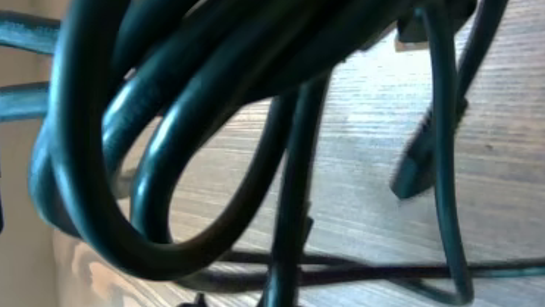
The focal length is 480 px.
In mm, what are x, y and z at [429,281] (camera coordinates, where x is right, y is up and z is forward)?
(88, -72, 272)

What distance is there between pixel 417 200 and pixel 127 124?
23.2 cm

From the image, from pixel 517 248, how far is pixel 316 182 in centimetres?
13.4

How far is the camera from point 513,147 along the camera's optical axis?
231 mm

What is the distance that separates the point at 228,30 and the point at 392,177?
23.4cm

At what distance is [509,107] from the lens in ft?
0.757

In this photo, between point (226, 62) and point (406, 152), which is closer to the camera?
point (226, 62)

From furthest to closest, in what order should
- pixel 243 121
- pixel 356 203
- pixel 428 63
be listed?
pixel 243 121 > pixel 356 203 > pixel 428 63

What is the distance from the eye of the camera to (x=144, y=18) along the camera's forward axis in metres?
0.063

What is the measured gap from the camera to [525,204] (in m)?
0.229

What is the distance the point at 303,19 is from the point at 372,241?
254 mm

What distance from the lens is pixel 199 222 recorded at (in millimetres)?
457

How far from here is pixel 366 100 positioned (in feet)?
0.960

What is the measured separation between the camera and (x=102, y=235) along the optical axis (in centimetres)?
6.4

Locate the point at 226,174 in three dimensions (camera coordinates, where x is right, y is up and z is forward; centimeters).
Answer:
(-4.0, -1.8, 41.3)

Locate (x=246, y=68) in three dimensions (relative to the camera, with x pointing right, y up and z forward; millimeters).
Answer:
(-4, 11, 63)

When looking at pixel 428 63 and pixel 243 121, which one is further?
pixel 243 121

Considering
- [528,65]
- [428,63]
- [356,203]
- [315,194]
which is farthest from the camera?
[315,194]

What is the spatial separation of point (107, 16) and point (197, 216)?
0.411 metres

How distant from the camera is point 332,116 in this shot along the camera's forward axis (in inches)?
12.38

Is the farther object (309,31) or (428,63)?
(428,63)

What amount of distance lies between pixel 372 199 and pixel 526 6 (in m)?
0.133

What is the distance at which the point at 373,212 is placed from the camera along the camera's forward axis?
0.975 ft
